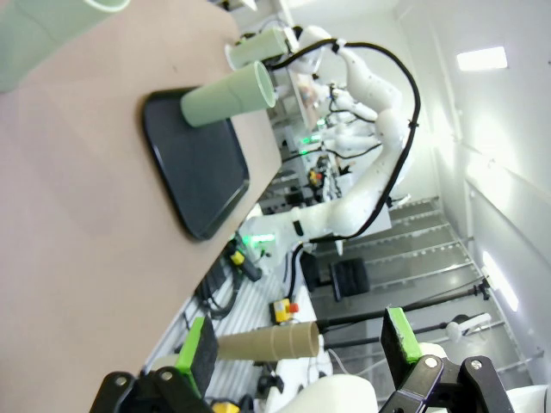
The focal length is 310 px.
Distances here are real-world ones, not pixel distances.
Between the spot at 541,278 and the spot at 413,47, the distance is 3.96 m.
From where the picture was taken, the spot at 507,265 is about 3.10 m away.
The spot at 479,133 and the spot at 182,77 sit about 3.93 m from each other.
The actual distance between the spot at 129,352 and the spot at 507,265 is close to 4.17 m.
